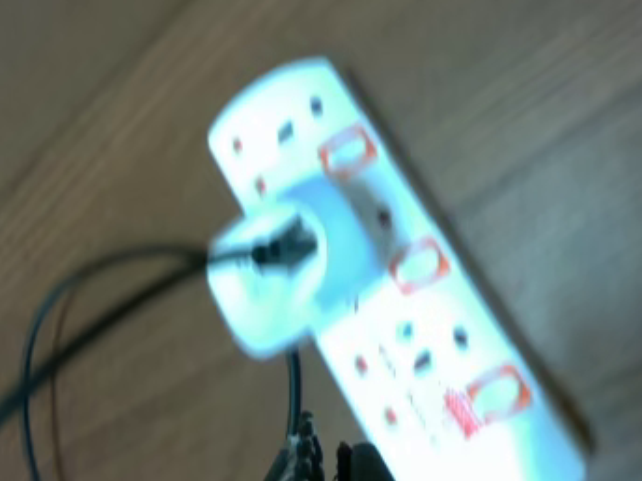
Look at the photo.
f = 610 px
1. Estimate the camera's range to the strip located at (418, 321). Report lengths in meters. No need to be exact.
roughly 0.23 m
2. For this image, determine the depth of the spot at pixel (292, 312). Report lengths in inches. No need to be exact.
roughly 8 in
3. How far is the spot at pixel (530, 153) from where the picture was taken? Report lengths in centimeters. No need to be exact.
roughly 23 cm
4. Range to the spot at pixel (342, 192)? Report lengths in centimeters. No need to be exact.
roughly 21 cm
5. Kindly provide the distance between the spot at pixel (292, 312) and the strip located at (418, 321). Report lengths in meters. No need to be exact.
roughly 0.05 m
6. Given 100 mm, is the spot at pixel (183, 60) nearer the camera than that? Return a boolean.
false
